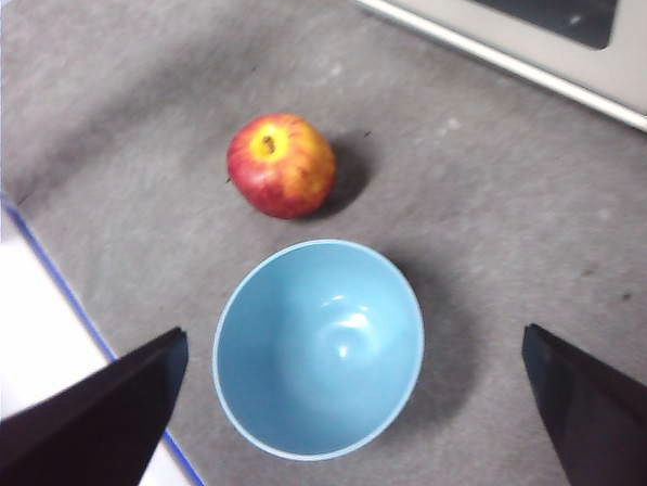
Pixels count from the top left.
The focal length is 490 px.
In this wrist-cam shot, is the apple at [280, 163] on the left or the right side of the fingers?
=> Left.
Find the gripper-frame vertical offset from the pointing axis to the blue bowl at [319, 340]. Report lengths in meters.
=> 0.115 m down.
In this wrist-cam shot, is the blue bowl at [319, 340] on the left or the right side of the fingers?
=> Left.
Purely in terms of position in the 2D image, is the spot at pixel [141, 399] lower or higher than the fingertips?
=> Lower.
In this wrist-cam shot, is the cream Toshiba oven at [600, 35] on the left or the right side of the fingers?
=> Right.
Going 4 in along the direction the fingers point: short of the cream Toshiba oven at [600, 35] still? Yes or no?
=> Yes.
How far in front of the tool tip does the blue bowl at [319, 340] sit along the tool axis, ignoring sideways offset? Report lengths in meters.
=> Approx. 0.167 m.
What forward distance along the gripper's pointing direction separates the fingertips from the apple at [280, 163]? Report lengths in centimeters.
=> Approx. 21.5 cm.
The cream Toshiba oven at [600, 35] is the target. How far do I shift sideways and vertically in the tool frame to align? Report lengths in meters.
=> 0.139 m right / 0.071 m up.
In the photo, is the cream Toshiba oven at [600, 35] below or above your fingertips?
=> Above.
